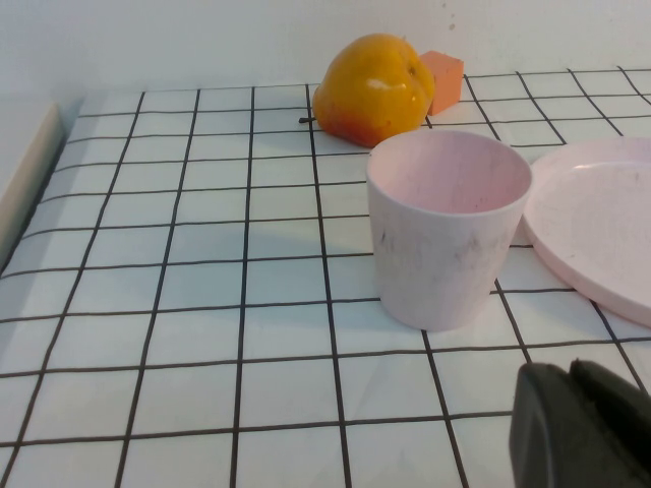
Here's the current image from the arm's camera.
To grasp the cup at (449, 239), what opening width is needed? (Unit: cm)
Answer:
6.8 cm
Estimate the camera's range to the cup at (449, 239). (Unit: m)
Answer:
0.273 m
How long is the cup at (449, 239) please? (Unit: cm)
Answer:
10.3 cm
